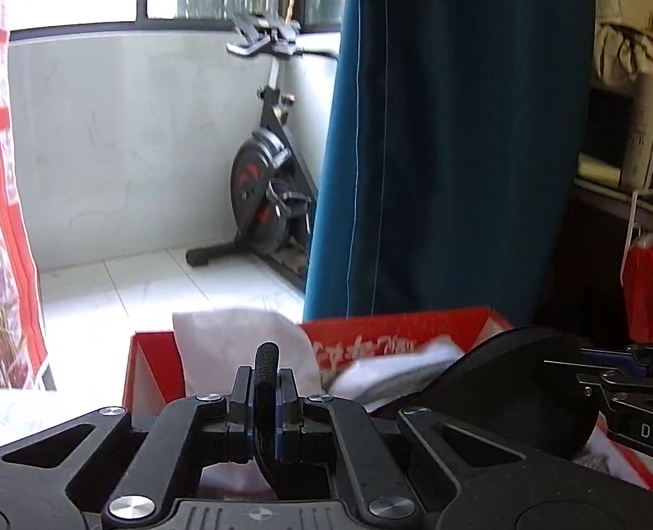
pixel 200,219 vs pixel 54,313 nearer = pixel 54,313
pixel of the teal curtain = 447,111
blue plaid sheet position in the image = no blue plaid sheet in view
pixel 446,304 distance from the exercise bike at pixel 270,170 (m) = 1.17
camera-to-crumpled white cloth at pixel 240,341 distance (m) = 0.26
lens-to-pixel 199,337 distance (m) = 0.26
